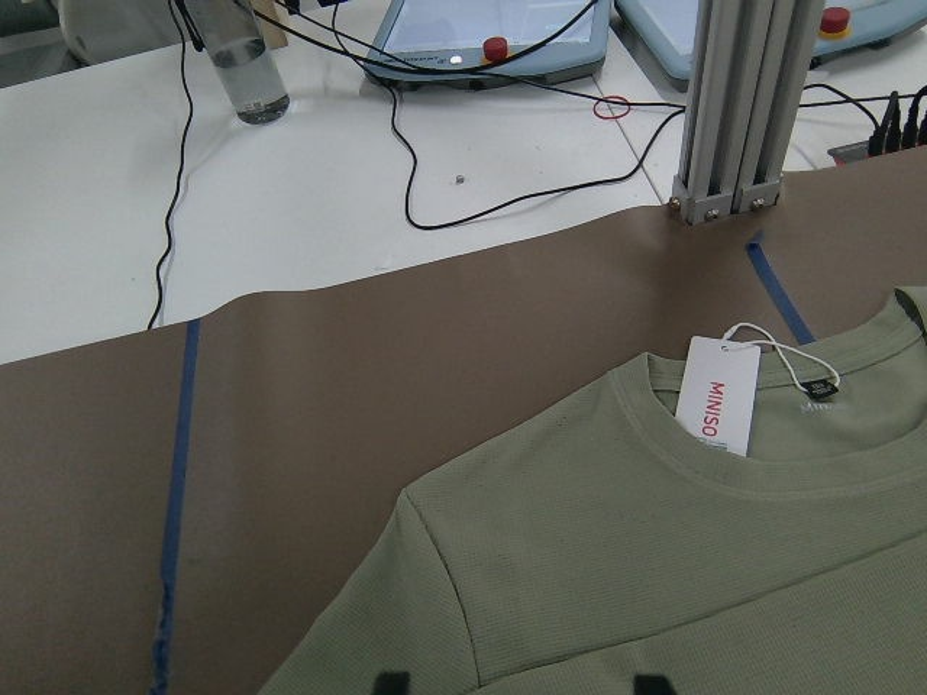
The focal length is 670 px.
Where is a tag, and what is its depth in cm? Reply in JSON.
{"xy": [722, 368], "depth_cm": 40.4}
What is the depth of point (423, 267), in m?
0.497
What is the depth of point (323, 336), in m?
0.471
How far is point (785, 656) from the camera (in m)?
0.307
